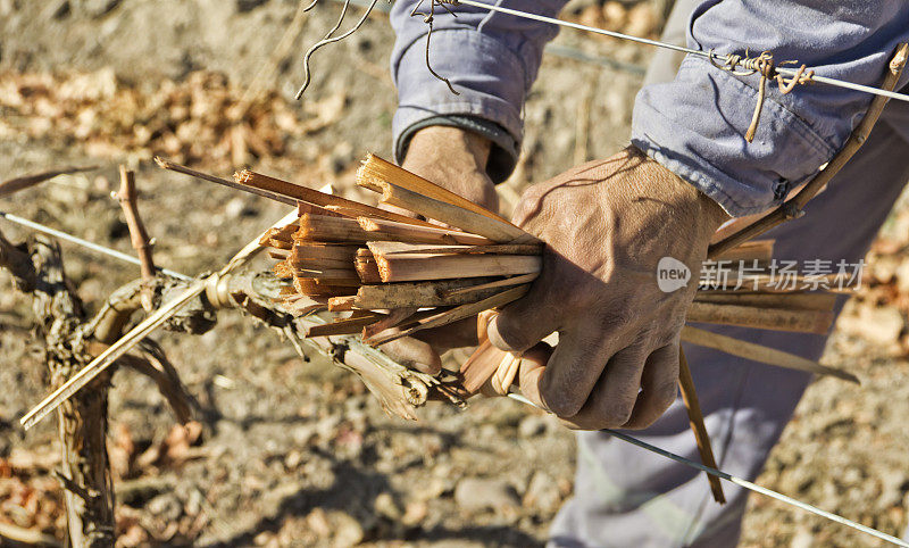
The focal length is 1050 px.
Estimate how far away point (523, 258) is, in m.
0.460
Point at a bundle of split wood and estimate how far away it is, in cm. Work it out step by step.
Location: (470, 273)
Edge pixels: (266, 241), (830, 323)
Span in pixels = sqrt((830 - 266)^2 + (323 - 241)^2) = 570 px
Real span ≈ 24.6 cm
Distance from the camera = focal length * real span / span in pixels = 1050 * 24.6 / 570 = 45.3 cm
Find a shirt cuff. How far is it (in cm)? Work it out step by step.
Location: (718, 140)
Edge pixels: (636, 99), (809, 176)
Span in pixels = sqrt((809 - 636)^2 + (176 - 99)^2) = 189 px
Real span ≈ 8.6 cm
Distance from the camera = focal length * real span / span in pixels = 1050 * 8.6 / 189 = 47.8 cm
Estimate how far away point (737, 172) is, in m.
0.475
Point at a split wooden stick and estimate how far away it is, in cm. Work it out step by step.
Location: (314, 197)
Edge pixels: (234, 174), (423, 222)
Span in pixels = sqrt((423 - 234)^2 + (222 - 174)^2) = 195 px
Real span ≈ 8.4 cm
Distance from the camera = focal length * real span / span in pixels = 1050 * 8.4 / 195 = 45.2 cm
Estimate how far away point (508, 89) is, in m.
0.573
